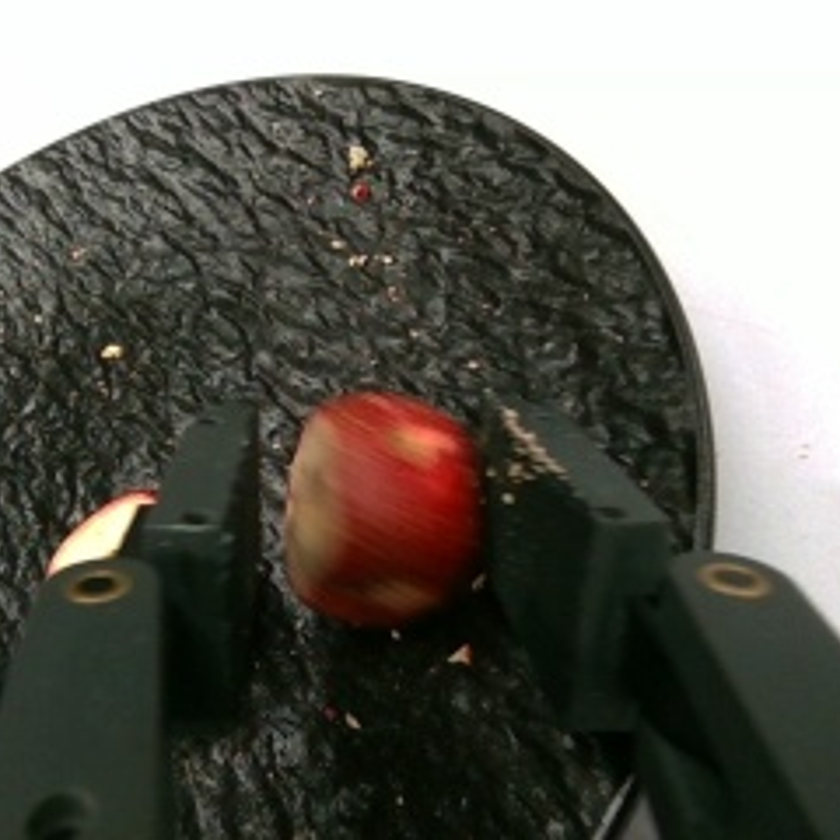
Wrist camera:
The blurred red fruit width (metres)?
0.024 m
